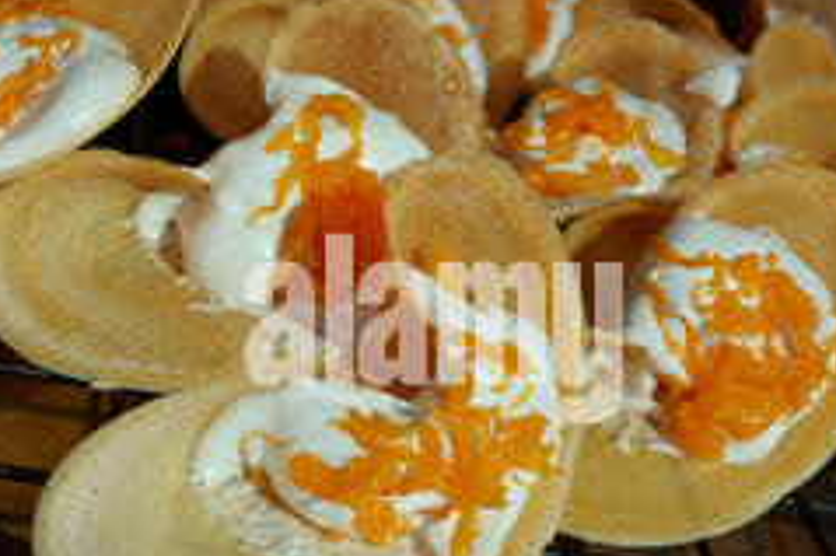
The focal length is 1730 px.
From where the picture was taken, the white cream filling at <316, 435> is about 0.22 metres away.
